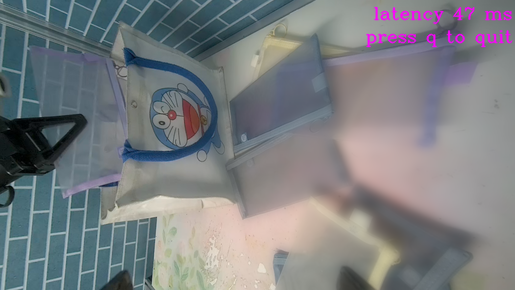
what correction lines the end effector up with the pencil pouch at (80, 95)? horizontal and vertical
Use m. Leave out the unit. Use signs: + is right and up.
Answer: -0.223, 0.027
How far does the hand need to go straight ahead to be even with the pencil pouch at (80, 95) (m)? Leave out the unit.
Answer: 0.250
